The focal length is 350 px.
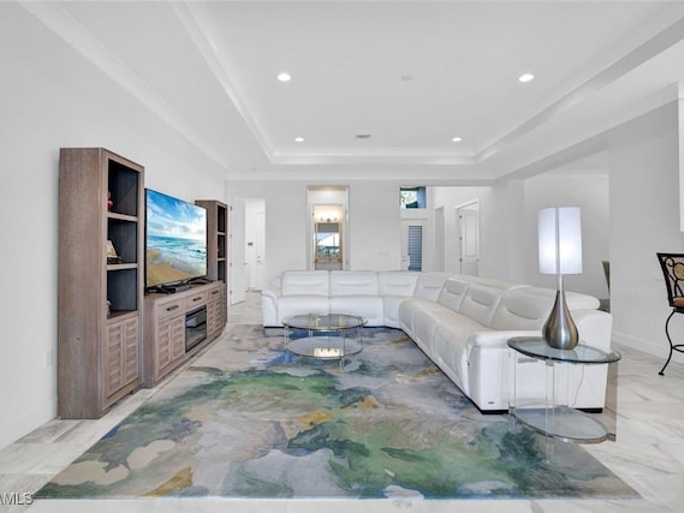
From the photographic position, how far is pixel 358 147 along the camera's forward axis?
612cm

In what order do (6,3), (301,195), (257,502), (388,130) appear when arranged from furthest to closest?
(301,195), (388,130), (6,3), (257,502)

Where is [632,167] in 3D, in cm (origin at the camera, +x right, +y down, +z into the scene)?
(332, -102, 411)

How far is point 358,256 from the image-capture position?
24.2 feet

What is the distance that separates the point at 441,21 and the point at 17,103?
2.94 metres

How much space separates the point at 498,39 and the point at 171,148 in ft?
12.0

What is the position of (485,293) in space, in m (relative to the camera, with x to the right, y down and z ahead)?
(1.47, 0.39, 3.68)

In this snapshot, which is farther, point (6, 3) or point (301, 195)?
point (301, 195)

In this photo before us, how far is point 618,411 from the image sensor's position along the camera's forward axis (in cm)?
259

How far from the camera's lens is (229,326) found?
211 inches

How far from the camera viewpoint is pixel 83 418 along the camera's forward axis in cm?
239

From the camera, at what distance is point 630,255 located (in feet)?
13.6

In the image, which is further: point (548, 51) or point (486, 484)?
point (548, 51)

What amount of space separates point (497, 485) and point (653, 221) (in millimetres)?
3635

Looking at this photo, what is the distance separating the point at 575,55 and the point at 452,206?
6449 millimetres

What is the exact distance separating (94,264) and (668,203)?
5.23 metres

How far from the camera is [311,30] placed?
2769 millimetres

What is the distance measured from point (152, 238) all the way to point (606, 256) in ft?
29.2

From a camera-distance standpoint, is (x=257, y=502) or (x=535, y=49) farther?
(x=535, y=49)

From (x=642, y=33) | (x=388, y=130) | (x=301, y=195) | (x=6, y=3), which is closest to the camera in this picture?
(x=6, y=3)

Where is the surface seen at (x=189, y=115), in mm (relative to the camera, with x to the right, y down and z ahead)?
(-1783, -1638, 4073)

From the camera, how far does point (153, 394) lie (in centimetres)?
282

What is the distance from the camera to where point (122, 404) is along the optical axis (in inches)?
104
